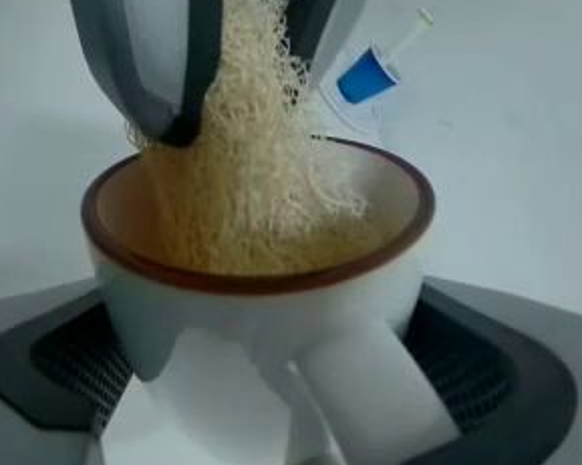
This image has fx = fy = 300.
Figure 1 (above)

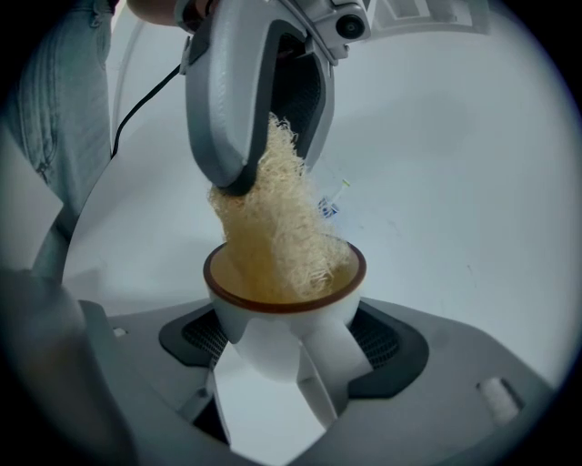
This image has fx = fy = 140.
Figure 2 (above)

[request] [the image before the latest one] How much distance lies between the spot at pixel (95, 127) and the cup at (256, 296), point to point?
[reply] approximately 29.7 cm
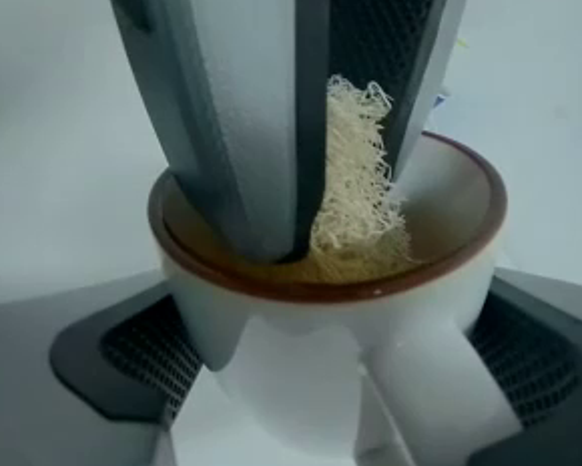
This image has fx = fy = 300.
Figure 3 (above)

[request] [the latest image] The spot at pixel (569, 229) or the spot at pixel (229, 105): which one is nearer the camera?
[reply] the spot at pixel (229, 105)
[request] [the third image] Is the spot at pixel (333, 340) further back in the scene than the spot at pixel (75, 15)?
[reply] no
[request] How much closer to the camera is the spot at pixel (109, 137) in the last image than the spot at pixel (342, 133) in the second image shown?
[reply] 13.9 cm
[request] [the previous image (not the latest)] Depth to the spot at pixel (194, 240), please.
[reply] approximately 27.7 cm
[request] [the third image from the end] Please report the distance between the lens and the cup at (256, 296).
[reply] approximately 4.5 cm
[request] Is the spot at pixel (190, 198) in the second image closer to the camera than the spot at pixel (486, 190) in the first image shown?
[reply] yes
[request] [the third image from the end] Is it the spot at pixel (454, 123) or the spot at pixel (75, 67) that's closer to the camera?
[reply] the spot at pixel (75, 67)
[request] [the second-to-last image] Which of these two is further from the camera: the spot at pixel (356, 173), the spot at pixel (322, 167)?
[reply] the spot at pixel (322, 167)
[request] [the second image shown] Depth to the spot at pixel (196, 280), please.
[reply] approximately 25.3 cm
